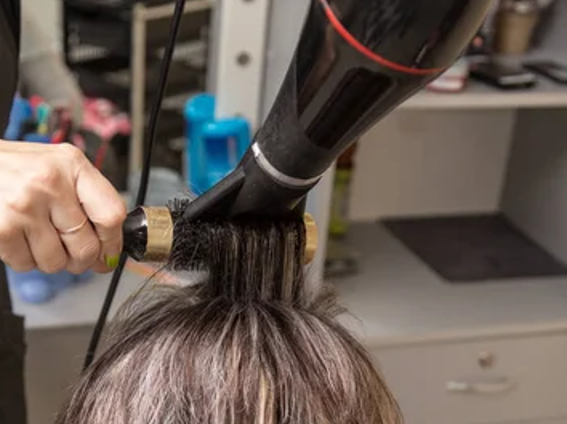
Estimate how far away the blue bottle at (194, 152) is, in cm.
150.4
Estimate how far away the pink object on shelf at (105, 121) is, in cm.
181.1
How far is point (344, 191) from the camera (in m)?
1.750
